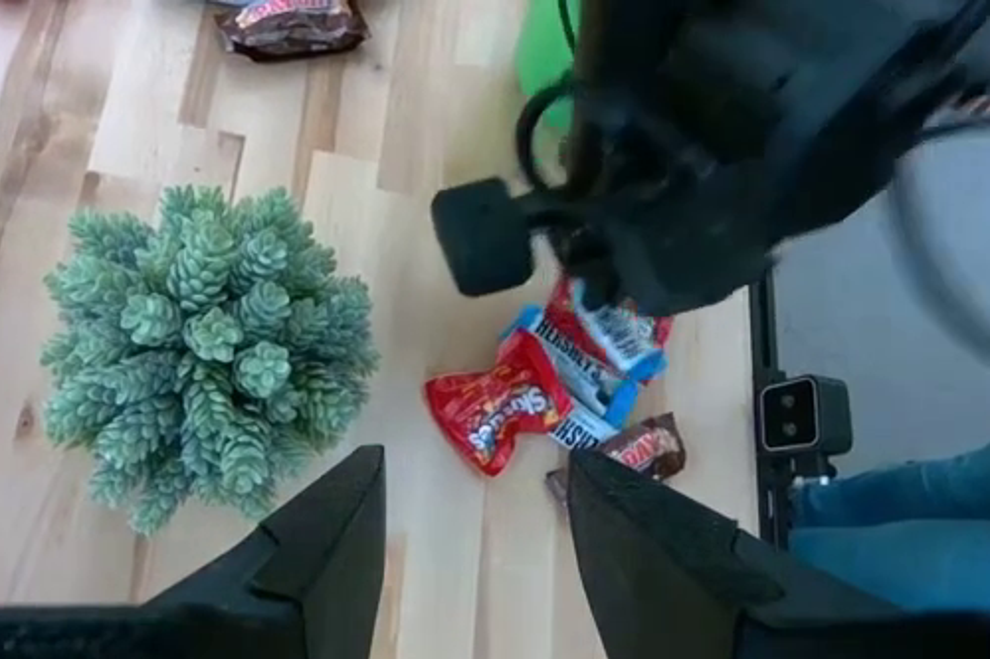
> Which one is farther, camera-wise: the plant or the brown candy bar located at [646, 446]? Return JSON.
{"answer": "brown candy bar"}
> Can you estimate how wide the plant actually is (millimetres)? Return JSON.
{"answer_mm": 132}
